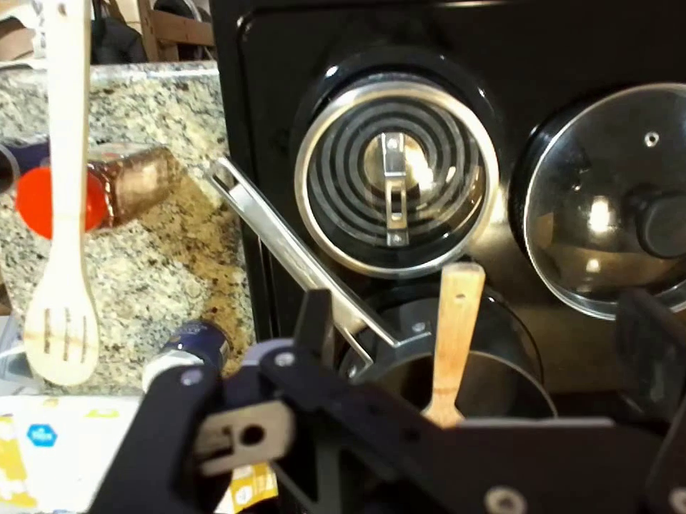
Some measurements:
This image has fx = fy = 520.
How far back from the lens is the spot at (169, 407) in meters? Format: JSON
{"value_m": 0.099}
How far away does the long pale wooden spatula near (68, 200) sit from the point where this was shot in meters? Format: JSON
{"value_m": 0.390}
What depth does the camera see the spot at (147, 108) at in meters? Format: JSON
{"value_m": 0.518}
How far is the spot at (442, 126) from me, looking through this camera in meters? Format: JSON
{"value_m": 0.437}
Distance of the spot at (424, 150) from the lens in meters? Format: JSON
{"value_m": 0.446}
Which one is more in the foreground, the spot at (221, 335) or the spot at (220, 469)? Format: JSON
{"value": "spot at (220, 469)"}
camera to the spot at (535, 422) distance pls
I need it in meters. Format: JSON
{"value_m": 0.098}
